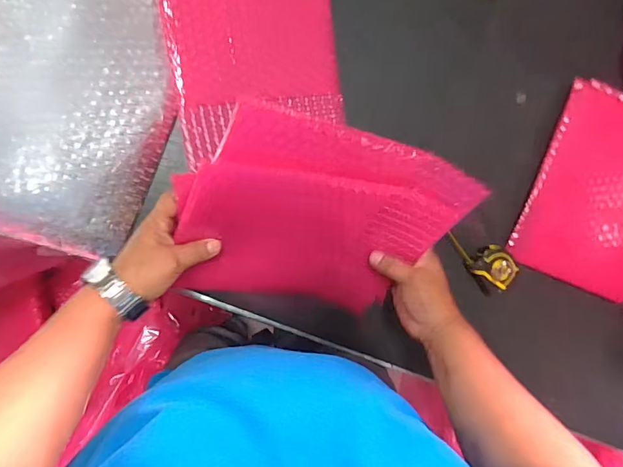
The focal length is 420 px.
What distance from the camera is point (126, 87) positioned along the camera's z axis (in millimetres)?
477

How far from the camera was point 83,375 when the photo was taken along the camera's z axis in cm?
33.9

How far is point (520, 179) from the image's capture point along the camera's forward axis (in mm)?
585

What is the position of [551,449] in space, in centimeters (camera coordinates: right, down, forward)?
(18.4, 16.5, 32.7)

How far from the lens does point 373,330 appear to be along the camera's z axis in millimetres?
564

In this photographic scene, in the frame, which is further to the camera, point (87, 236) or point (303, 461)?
point (87, 236)

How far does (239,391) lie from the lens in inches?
11.64

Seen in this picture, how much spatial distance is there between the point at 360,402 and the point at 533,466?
143mm

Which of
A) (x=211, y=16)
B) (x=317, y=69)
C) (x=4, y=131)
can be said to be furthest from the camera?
(x=317, y=69)

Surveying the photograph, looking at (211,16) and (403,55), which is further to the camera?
(403,55)

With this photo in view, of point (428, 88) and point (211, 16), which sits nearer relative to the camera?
point (211, 16)

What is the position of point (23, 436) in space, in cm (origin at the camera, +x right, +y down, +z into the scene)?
(-20.3, 14.3, 29.5)

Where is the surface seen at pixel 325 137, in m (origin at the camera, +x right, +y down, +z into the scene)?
(0.011, -0.080, 0.352)

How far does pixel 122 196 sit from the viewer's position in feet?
1.622

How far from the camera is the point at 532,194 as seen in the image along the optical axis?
59.4 centimetres

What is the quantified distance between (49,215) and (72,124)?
0.103 m

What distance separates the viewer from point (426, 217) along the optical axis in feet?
1.419

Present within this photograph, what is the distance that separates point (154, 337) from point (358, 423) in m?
0.609

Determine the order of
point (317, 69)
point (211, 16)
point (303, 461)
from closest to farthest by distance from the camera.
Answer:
1. point (303, 461)
2. point (211, 16)
3. point (317, 69)

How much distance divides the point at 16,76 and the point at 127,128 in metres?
0.112

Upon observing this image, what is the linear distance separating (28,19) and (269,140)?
0.297 metres

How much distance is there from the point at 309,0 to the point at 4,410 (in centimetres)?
51.5

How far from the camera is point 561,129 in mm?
586
